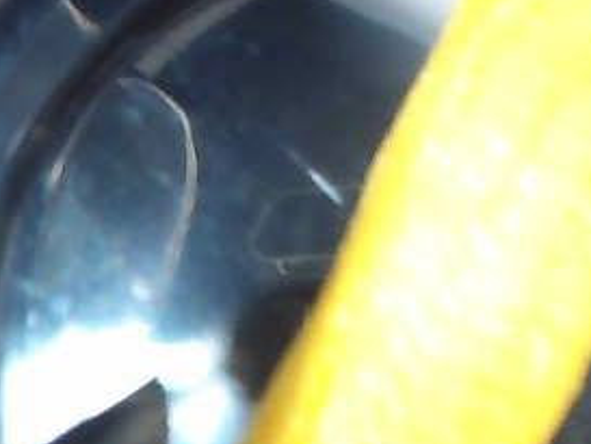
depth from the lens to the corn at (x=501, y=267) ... 11 cm
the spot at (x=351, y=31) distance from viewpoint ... 15 cm
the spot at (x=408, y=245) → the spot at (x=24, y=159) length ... 7 cm
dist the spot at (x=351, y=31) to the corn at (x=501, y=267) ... 6 cm
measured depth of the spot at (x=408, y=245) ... 11 cm
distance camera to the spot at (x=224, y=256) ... 16 cm
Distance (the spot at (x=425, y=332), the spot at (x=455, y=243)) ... 1 cm
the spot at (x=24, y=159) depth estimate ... 15 cm
